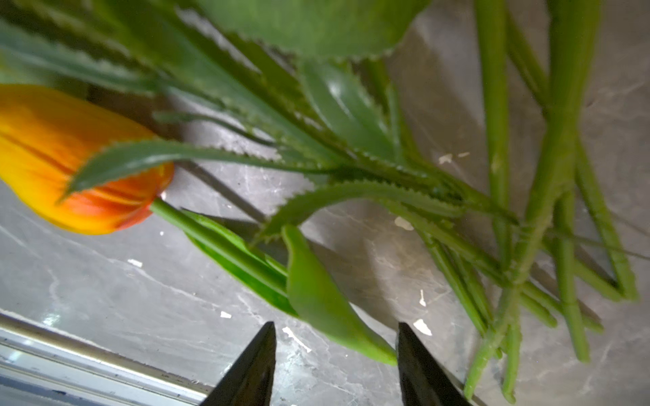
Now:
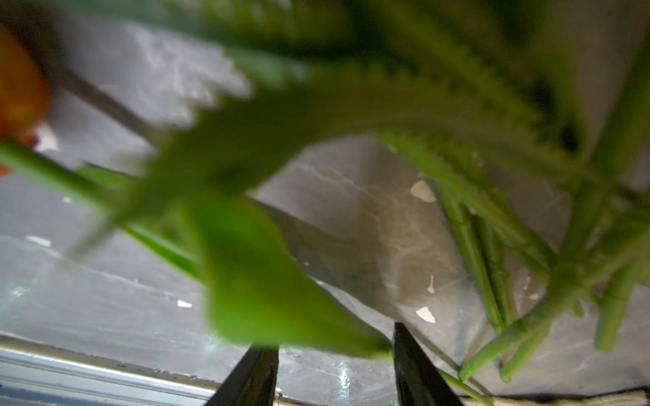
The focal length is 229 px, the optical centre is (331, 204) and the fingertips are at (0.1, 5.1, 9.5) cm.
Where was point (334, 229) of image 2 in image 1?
[342, 251]
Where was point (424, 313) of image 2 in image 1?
[421, 326]
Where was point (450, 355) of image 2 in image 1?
[452, 370]
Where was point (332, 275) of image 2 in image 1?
[341, 289]
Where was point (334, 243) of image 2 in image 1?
[342, 262]
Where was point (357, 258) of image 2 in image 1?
[360, 275]
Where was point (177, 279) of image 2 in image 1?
[223, 293]
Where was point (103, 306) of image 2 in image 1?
[165, 316]
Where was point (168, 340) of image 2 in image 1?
[208, 350]
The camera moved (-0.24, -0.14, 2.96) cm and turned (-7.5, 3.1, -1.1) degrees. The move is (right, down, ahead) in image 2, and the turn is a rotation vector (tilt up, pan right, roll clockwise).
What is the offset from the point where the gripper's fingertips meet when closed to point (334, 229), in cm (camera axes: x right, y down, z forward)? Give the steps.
Match in image 1: (342, 251)
Lens distortion: small
Without the rotation = (342, 251) rotated by (7.5, -3.1, 1.1) degrees = (329, 220)
Disparity in y = 220 - 229 = -9 px, too small to triangulate
Estimated depth ≈ 7.7 cm
Right of the camera = (x - centre x) × depth / focal length = (334 - 331) × 7.7 / 229 = 0.1 cm
Down from the camera = (y - centre y) × depth / focal length = (229 - 204) × 7.7 / 229 = 0.8 cm
Offset = (right, down, depth) - fingertips = (0.1, 0.8, 7.7) - (0.1, 5.1, 9.5) = (0.0, -4.3, -1.8) cm
Between the fingers? no
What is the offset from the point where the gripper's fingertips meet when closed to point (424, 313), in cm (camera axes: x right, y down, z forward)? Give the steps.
Match in image 1: (421, 326)
Lens distortion: small
Without the rotation = (421, 326) rotated by (7.5, -3.1, 1.1) degrees = (400, 289)
Disparity in x = 400 - 424 = -24 px
Pixels from centre = 400 - 331 = 69 px
Depth = (focal length × move right - pixels from centre × move ahead) / disparity = (229 × (-0.24) - 69 × 2.96) / (-24) = (-54.96 - 204.24) / (-24) = -259.2 / (-24) = 10.8 cm
Right of the camera ≈ 4.4 cm
Down from the camera ≈ 4.8 cm
Offset = (right, down, depth) - fingertips = (4.4, 4.8, 10.8) - (0.1, 5.1, 9.5) = (4.3, -0.3, 1.3) cm
Between the fingers? maybe
